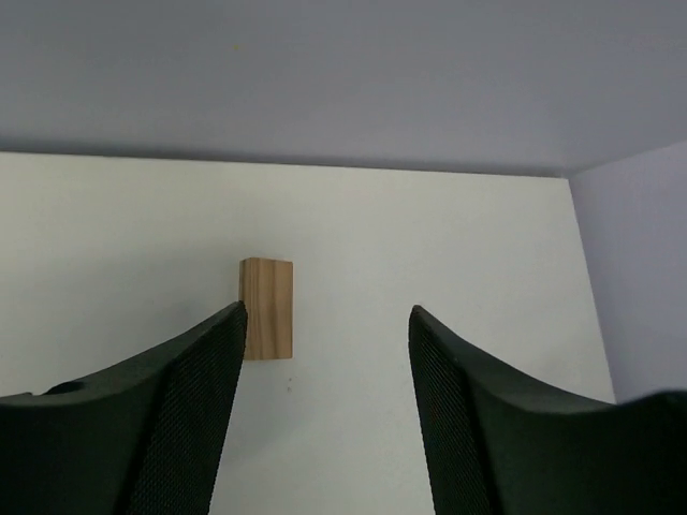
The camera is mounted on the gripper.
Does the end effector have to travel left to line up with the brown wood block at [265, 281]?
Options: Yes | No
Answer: Yes
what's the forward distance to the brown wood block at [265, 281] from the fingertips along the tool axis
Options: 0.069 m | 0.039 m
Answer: 0.069 m
